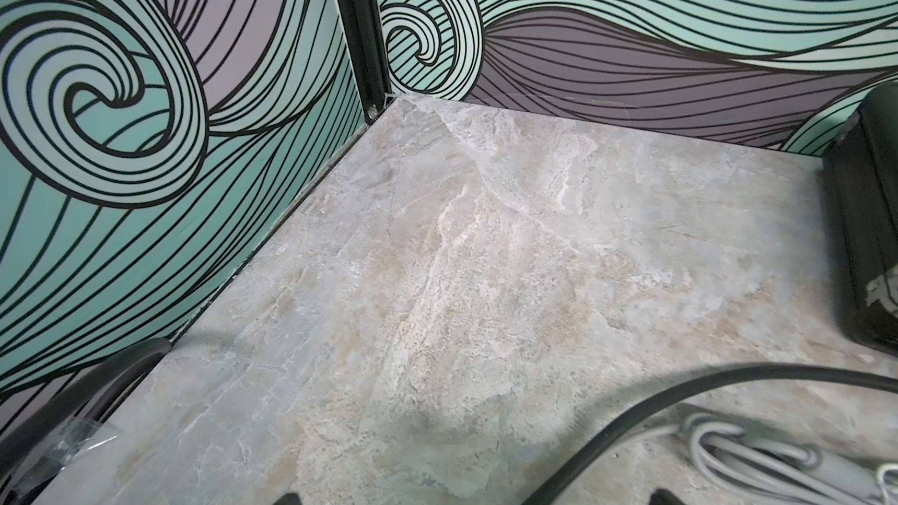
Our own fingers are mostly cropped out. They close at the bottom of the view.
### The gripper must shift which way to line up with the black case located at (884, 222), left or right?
right

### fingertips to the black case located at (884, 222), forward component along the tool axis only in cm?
14.0 cm

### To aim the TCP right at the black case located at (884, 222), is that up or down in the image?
up

